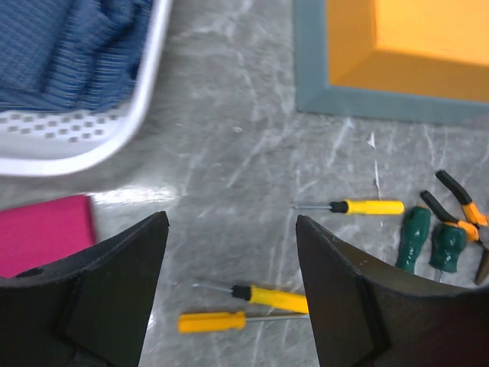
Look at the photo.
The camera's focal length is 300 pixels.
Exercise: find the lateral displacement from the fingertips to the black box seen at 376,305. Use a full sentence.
I don't see any black box in this image.
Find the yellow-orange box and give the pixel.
412,46
